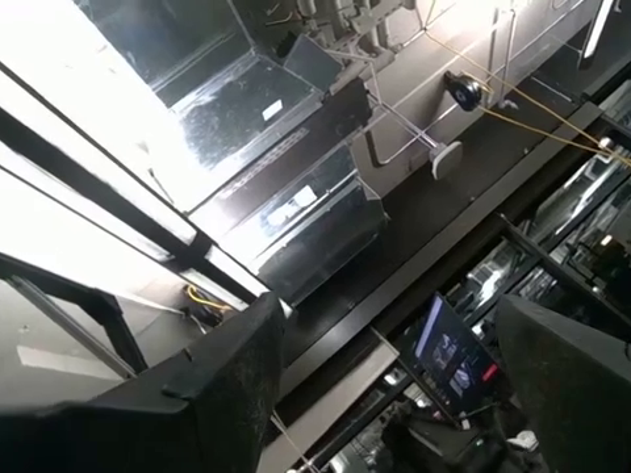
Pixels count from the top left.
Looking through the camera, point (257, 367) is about 0.084 m away.
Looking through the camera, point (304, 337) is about 3.488 m away.
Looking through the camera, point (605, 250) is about 3.475 m away.
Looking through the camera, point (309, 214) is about 2.738 m away.
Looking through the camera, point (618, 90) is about 3.541 m away.
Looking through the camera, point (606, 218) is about 3.516 m away.
